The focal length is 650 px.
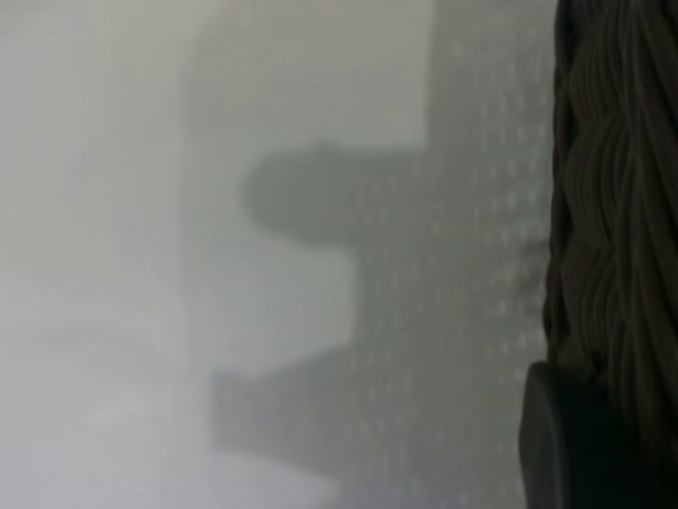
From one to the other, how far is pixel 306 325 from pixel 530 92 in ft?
0.36

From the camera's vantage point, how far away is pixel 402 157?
226mm

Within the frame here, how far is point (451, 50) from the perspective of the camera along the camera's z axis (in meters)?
0.23

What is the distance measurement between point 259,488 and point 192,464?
0.082ft

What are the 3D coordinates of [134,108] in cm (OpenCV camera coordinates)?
(-7.6, -5.5, 23.5)

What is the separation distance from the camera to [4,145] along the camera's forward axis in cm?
23.6

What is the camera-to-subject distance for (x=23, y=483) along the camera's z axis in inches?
9.16

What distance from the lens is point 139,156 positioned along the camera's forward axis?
0.770ft

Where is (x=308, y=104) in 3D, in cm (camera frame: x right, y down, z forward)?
(-1.3, -5.5, 22.7)

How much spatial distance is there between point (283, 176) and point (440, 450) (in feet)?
0.36

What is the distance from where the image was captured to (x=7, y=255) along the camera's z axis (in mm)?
235

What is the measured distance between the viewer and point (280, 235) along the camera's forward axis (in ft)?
0.76

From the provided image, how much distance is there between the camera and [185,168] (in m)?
0.23

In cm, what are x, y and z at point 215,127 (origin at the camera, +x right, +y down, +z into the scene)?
(-4.6, -4.8, 23.0)

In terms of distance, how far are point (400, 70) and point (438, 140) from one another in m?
0.03

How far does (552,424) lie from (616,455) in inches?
0.46

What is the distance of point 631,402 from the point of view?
0.357ft

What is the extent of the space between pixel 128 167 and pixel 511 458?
6.61 inches
